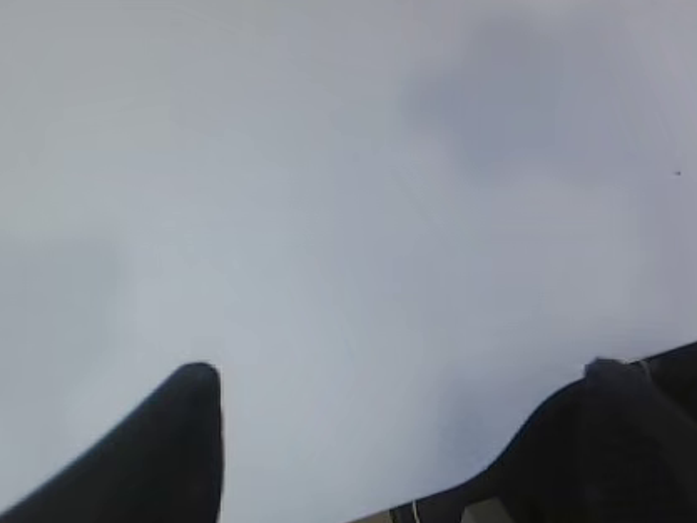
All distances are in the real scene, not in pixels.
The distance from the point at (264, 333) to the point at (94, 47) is 6 inches.
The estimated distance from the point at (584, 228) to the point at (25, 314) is 9 inches.
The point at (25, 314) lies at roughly 14 inches from the camera.
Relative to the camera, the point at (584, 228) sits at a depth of 14 inches.
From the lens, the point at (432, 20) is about 14 inches away.
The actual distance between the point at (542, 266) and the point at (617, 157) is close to 2 inches.
